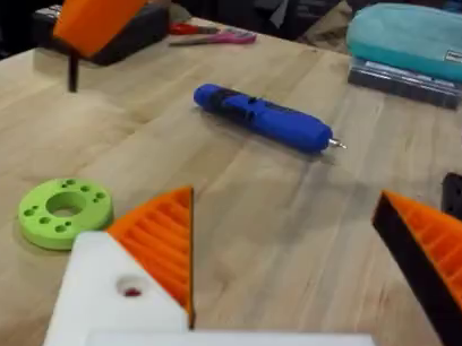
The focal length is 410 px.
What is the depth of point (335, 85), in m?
0.75
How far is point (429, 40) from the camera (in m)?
0.74
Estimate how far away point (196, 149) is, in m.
0.54
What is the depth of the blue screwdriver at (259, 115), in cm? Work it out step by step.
True span ~ 22.3 cm
Edges: (194, 91), (342, 147)
Span in the image = sqrt((342 - 194)**2 + (147 - 91)**2) = 158 px
Depth = focal length * true span / span in the image = 410 * 22.3 / 158 = 57.9 cm
